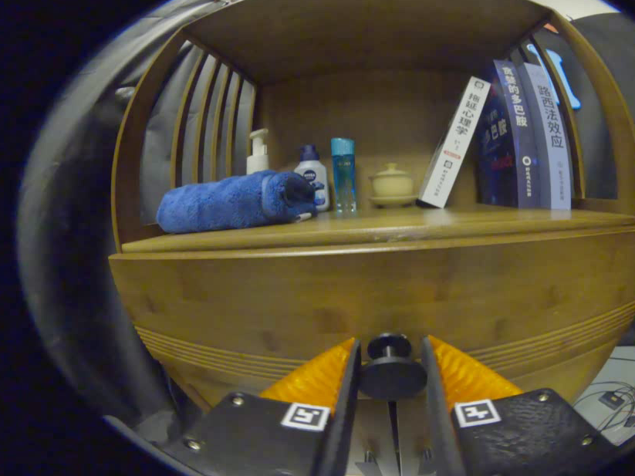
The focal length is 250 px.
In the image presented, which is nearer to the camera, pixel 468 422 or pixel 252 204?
pixel 468 422

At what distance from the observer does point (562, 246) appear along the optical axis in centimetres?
10.5

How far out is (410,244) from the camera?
0.137 metres

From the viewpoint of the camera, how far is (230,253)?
0.545 feet

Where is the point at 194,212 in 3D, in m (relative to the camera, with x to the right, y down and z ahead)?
(-0.133, -0.031, 0.246)

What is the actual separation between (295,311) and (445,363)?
9.2 cm

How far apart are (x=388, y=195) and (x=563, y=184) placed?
0.265 m

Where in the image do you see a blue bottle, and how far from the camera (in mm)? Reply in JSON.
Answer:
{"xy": [343, 173], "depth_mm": 420}

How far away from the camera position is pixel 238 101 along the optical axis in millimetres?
423

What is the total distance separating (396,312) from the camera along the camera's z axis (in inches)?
5.32

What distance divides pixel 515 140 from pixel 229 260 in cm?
35.3

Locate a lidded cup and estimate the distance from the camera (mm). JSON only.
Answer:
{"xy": [393, 183], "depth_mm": 377}

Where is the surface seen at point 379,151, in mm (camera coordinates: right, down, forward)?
(116, -201, 471)

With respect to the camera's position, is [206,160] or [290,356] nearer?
[290,356]

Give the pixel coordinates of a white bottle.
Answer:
(313, 176)

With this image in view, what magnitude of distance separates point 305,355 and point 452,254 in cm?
12.1

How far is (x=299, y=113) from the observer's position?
1.612 feet

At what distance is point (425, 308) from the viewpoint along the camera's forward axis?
0.131 metres

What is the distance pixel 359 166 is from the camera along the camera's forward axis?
484 mm

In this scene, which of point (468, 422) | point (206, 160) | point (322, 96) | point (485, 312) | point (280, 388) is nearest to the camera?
point (468, 422)

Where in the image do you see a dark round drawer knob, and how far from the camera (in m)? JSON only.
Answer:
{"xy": [392, 373], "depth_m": 0.100}

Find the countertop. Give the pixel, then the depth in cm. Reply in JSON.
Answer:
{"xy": [479, 222], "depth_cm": 13.9}

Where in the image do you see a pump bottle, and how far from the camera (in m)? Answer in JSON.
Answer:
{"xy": [258, 152], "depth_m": 0.440}
